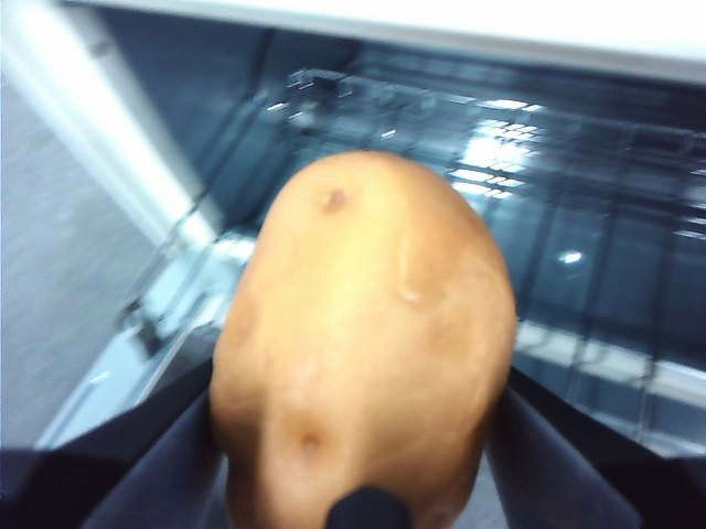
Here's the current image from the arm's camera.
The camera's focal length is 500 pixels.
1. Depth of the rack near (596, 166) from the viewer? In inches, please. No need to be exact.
Depth: 11 in.
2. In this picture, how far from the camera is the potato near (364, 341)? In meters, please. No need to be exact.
That's 0.08 m.
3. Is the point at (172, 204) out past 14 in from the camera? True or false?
False
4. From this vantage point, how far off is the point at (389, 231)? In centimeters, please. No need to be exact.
Around 8 cm.
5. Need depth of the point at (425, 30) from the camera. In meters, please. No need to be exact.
The camera is 0.11 m from the point at (425, 30).
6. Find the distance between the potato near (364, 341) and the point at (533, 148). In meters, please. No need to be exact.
They're about 0.23 m apart.
